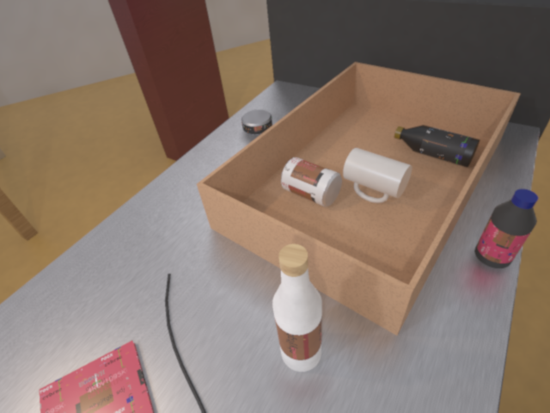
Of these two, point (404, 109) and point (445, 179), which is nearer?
point (445, 179)

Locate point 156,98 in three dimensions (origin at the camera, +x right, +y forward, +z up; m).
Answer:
(-0.675, 1.987, 0.619)

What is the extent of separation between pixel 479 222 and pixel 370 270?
33.3cm

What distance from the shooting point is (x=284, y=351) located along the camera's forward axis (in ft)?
1.540

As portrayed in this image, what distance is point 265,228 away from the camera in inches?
22.48

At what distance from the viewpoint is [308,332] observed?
416mm

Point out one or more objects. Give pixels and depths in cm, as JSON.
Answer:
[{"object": "mug", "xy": [376, 174], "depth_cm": 65.1}, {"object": "bottle", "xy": [297, 311], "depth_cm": 39.2}, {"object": "can", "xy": [256, 121], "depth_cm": 93.5}]

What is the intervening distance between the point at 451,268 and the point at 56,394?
64.5 cm

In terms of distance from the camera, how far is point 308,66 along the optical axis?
1090 millimetres

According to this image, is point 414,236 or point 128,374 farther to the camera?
point 414,236

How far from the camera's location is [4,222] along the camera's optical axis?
6.646 feet

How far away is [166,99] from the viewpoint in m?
2.015

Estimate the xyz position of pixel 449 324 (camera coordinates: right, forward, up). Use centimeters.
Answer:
(26.6, 52.6, -17.9)

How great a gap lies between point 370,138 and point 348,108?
160 millimetres

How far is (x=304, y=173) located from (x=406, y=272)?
26.7 cm

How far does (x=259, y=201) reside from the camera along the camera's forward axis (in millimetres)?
755

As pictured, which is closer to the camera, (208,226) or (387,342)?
(387,342)

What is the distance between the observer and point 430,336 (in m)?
0.515
